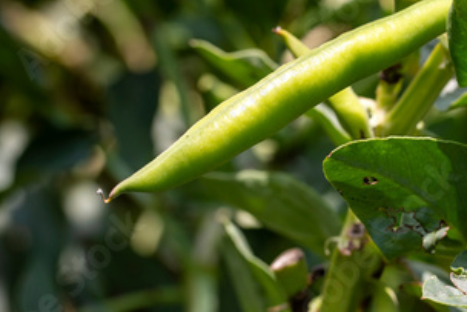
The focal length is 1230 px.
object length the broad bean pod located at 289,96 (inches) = 5.0
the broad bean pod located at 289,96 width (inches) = 0.6
